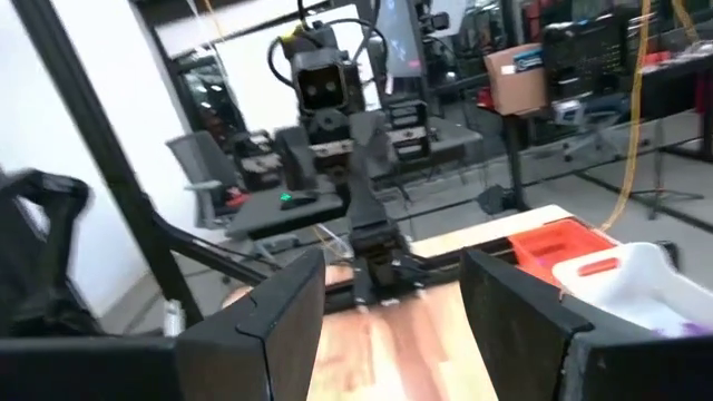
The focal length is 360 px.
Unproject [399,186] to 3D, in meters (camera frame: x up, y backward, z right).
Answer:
(0.138, -3.719, 0.371)

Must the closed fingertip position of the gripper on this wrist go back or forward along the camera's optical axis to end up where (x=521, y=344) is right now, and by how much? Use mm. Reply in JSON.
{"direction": "back", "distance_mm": 37}

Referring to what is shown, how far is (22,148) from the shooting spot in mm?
2175

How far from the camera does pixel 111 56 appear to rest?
2.893 metres

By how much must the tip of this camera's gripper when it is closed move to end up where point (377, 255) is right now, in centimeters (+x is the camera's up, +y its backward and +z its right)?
(-7.9, -52.5, 1.4)

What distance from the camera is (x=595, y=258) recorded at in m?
0.482

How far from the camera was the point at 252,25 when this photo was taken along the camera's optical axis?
3.121 metres

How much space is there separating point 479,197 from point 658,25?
60.95 inches

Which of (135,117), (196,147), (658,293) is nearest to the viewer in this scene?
(658,293)

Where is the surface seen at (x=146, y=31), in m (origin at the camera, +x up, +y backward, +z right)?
(1.486, -3.147, -1.917)

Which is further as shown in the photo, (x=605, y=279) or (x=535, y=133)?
(x=535, y=133)

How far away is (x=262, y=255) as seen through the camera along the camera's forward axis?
2.981 meters

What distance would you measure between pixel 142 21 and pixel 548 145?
12.908 ft

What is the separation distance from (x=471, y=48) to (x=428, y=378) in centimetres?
338.4

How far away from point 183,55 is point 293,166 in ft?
11.768

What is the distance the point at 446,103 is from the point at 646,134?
1.739 m

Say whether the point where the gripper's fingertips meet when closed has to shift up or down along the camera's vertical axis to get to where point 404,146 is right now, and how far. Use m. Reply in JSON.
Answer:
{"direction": "up", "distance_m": 0.071}

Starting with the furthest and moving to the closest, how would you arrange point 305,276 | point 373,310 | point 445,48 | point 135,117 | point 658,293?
point 445,48, point 135,117, point 373,310, point 658,293, point 305,276

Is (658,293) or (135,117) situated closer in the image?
(658,293)

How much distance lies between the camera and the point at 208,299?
251.6 centimetres

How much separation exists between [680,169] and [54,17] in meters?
3.416

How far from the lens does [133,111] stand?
297.9cm

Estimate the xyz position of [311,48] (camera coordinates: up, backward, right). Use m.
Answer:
(0.157, -0.371, -0.054)

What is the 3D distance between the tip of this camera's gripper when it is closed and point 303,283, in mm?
39

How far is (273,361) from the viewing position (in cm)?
6.1

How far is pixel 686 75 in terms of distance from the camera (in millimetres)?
2083
